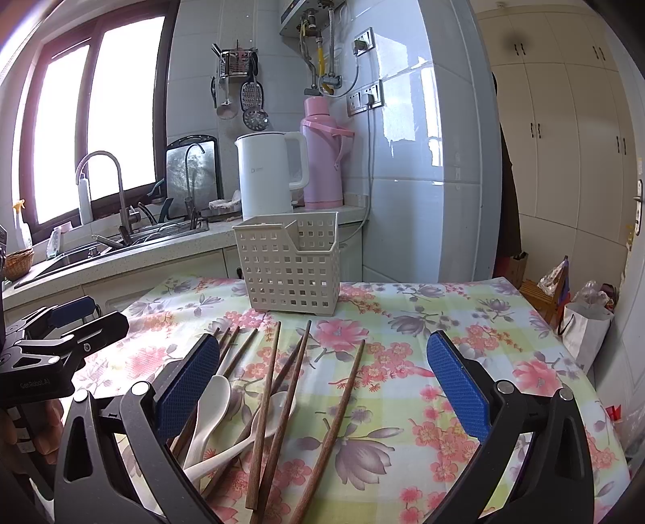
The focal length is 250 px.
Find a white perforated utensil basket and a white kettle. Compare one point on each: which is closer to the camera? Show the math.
White perforated utensil basket: at (290, 255), depth ≈ 35.4 cm
White kettle: at (265, 186), depth ≈ 63.6 cm
Depths: 35.4 < 63.6
Closer to the camera: white perforated utensil basket
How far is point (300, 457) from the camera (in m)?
0.170
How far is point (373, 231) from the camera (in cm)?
78.4
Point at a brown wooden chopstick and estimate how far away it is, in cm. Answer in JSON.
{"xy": [330, 439], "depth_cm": 18.6}
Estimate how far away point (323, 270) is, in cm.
35.6
